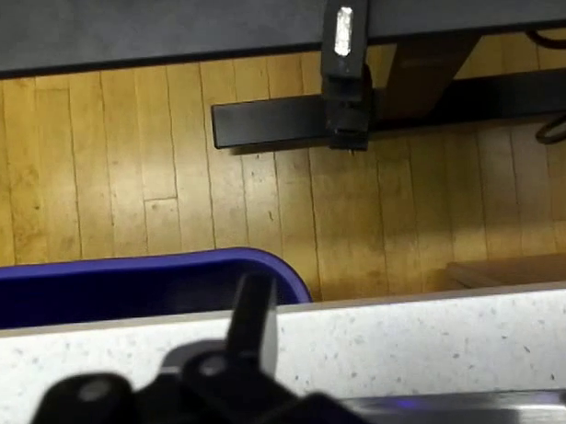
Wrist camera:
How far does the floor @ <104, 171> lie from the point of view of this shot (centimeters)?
111.4 centimetres.

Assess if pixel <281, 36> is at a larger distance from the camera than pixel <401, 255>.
No.

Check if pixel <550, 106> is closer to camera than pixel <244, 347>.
No.

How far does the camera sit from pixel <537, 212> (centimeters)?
105.3 centimetres.

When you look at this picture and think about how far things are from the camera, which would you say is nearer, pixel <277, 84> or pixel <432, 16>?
Pixel <432, 16>.

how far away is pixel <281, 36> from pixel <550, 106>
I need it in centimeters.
81.3 centimetres.

